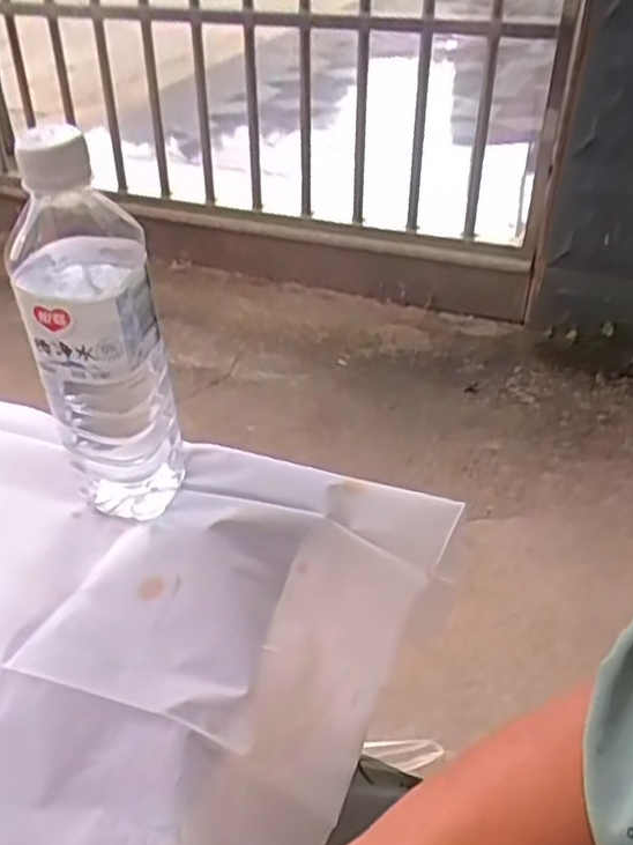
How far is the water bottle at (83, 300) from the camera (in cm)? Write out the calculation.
Endpoints: (50, 124), (124, 518)
Real span ≈ 21.4 cm
Apparent span = √((124 − 50)² + (518 − 124)²) = 401 px
Focal length ≈ 820 px
Distance from the camera = focal length × real span / apparent span = 820 × 21.4 / 401 = 43.8 cm
